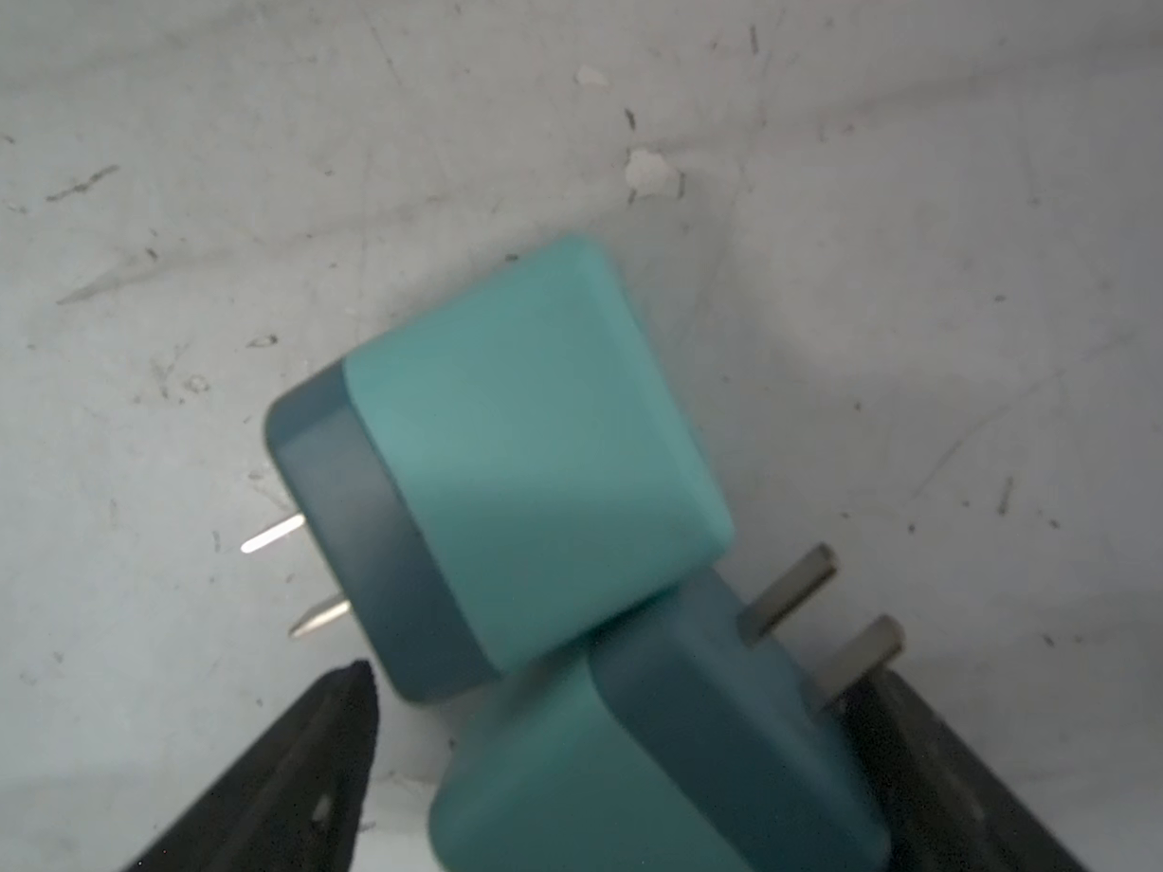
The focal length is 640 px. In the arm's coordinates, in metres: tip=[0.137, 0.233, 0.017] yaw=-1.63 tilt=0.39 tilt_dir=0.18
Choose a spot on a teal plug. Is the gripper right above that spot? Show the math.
Teal plug: pixel (656, 773)
Where the gripper would land: (615, 704)
Error right in the image ≈ 0.007 m
Error up in the image ≈ 0.005 m (measured parallel to the ground, though from here the point appears below the landing spot)
Image right, in the arm's axes = (cos(yaw), sin(yaw)) = (cos(-1.63), sin(-1.63)) = (-0.059, -0.998)
Image up, in the arm's axes = (-sin(yaw), cos(yaw)) = (0.998, -0.059)
Move = error right · image right + error up · image up = 0.007 · (-0.059, -0.998) + 0.005 · (0.998, -0.059) = (0.005, -0.007) m
Target = tip + move = (0.137, 0.233) + (0.005, -0.007) = (0.142, 0.226) m
Distance to move = √(0.005² + (-0.007)²) = 0.009 m
Lined up (within 0.02 m)? 0.009 < 0.02, so yes
